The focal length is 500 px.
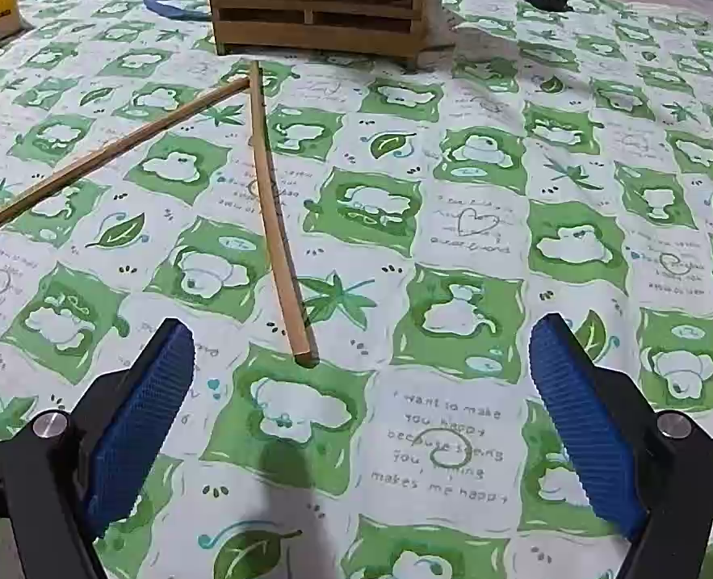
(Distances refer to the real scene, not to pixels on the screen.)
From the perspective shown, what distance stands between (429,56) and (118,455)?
30.6 cm

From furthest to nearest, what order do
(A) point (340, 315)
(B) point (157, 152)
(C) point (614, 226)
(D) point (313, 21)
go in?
(D) point (313, 21), (B) point (157, 152), (C) point (614, 226), (A) point (340, 315)

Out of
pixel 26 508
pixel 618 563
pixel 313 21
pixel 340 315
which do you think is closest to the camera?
pixel 26 508

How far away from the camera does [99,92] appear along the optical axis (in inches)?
10.47

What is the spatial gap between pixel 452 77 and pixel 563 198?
0.12 metres

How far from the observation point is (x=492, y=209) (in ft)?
0.67

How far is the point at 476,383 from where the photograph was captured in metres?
0.15

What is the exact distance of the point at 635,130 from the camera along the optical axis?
0.810 ft

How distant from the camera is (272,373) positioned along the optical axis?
158mm

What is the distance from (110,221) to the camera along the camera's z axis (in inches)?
7.78

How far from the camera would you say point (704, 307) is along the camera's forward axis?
0.556ft

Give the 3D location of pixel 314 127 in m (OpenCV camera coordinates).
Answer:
(-0.022, -0.082, 0.244)

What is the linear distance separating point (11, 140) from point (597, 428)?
309 millimetres

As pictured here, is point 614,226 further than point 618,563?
Yes

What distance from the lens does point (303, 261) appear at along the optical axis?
0.617ft

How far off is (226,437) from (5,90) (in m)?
0.30

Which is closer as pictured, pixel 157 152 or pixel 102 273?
pixel 102 273

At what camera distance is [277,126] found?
0.24 m

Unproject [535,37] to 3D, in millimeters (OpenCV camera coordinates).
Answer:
(141, -191, 332)

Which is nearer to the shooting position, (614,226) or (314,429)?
(314,429)

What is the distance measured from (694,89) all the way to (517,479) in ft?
1.07

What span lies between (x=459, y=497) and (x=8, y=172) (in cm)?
26.0

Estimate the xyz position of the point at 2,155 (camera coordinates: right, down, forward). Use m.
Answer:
(-0.204, -0.065, 0.225)
